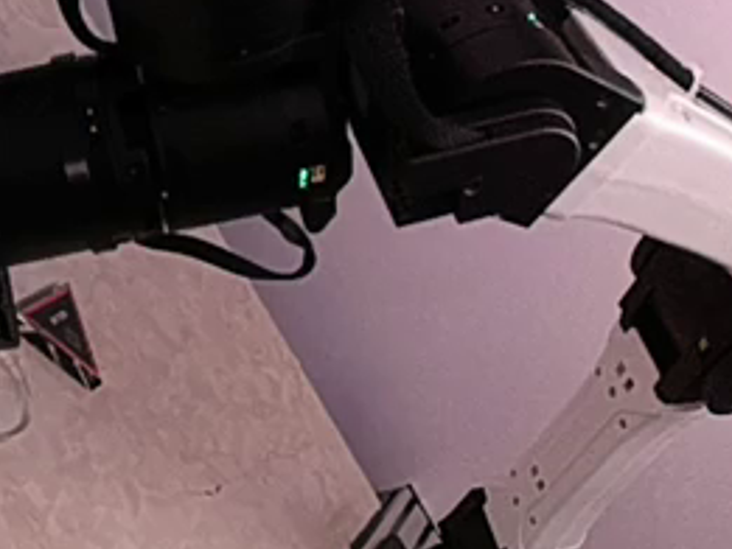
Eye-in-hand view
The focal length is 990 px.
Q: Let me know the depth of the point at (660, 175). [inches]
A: 13 inches
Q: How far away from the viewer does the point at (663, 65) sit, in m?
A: 0.33 metres
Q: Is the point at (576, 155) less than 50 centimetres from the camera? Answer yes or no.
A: Yes
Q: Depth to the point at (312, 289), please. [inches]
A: 37 inches
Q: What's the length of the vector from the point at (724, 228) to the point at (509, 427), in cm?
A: 55 centimetres
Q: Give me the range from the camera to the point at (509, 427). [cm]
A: 90 centimetres
